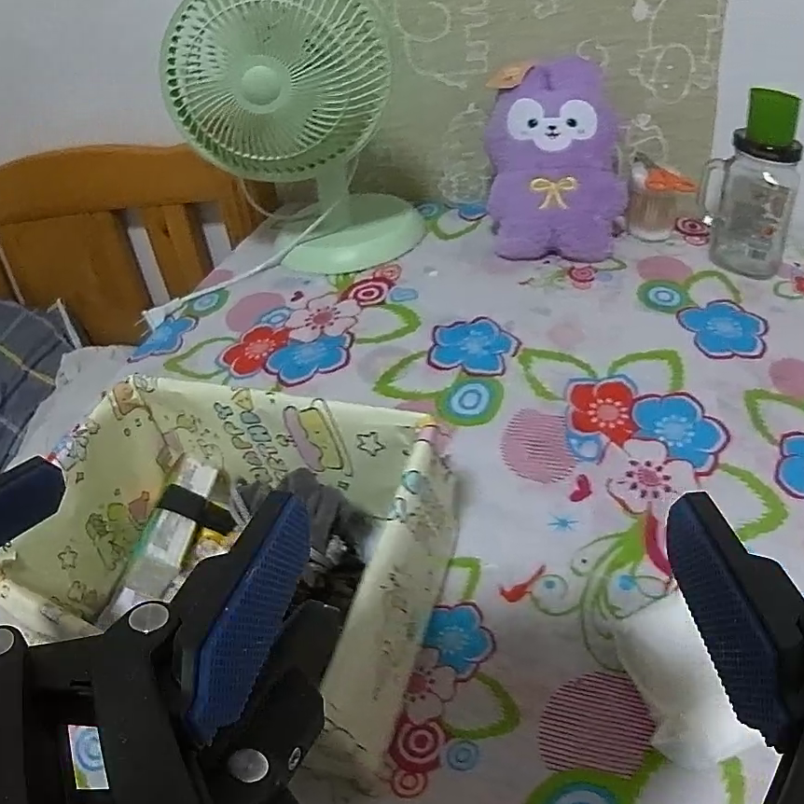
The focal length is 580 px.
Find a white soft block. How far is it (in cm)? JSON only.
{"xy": [679, 700], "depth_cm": 21.3}
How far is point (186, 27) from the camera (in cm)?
39.1
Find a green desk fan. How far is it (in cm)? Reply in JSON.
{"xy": [278, 84], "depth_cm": 41.5}
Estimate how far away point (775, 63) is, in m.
0.536
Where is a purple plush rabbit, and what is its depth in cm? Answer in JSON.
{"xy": [555, 168], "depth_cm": 54.0}
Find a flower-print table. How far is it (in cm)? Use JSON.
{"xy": [679, 345], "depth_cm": 45.9}
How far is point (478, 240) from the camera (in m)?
0.622
